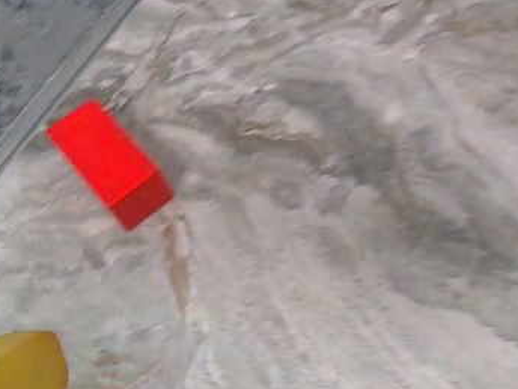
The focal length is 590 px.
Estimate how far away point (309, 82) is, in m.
0.345
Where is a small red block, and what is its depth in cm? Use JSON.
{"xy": [122, 177], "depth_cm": 28.1}
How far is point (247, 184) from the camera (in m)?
0.311
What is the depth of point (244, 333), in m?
0.270
